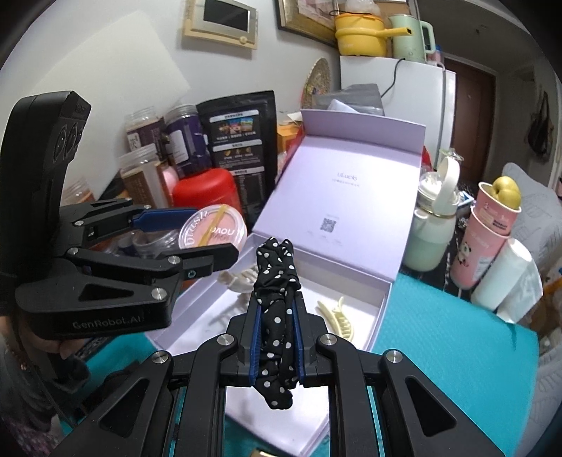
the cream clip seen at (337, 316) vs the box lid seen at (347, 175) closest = the cream clip
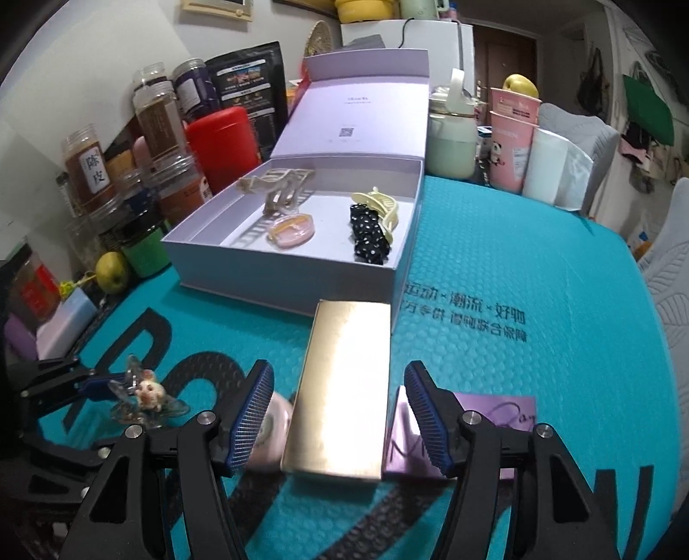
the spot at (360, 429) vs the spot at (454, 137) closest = the spot at (360, 429)
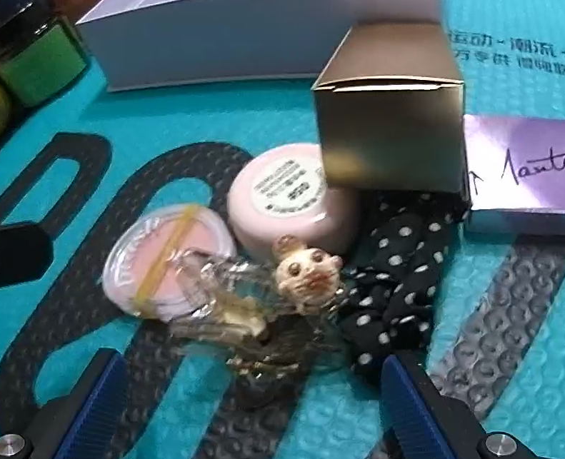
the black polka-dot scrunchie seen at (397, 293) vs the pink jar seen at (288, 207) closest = the black polka-dot scrunchie
